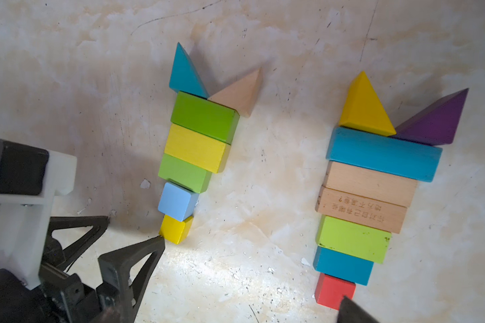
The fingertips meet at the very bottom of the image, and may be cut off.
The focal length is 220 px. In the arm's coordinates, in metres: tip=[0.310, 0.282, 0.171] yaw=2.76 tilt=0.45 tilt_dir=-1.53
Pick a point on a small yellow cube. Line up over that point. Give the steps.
Small yellow cube: pixel (175, 229)
Going straight down, the gripper lands at: (258, 230)
Error right in the picture ≈ -0.086 m
Error up in the picture ≈ 0.002 m
Picture right, in the arm's axes = (cos(yaw), sin(yaw)) = (cos(2.76), sin(2.76)) = (-0.928, 0.372)
Picture up, in the arm's axes = (-sin(yaw), cos(yaw)) = (-0.372, -0.928)
Move = error right × picture right + error up × picture up = -0.086 × (-0.928, 0.372) + 0.002 × (-0.372, -0.928) = (0.079, -0.034) m
Target = tip + move = (0.310, 0.282) + (0.079, -0.034) = (0.389, 0.248) m
Distance to move = √(0.079² + (-0.034)²) = 0.086 m
Already lined up (within 0.02 m)? 0.086 ≥ 0.02, so no
